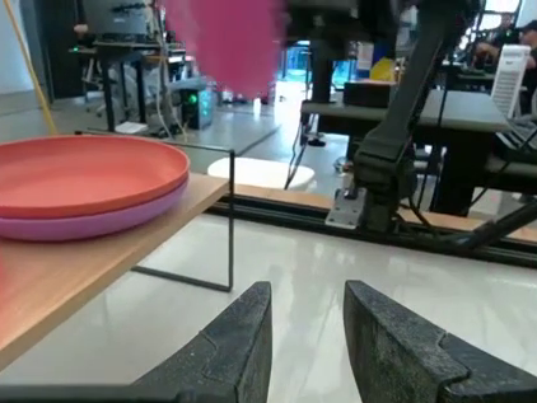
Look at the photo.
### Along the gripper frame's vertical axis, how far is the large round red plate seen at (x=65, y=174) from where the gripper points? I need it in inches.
down: 1.2 inches

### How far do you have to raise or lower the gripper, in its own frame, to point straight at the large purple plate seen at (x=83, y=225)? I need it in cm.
down: 3.8 centimetres

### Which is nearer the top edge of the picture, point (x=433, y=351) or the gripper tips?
the gripper tips

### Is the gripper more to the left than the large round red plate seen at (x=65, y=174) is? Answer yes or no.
no

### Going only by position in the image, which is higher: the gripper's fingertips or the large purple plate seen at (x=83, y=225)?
the large purple plate seen at (x=83, y=225)

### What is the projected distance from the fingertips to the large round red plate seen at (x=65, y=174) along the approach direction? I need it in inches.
roughly 12.1 inches

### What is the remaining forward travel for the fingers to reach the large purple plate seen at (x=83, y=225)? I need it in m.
roughly 0.177 metres

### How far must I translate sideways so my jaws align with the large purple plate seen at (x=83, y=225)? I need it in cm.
left: 14.3 centimetres

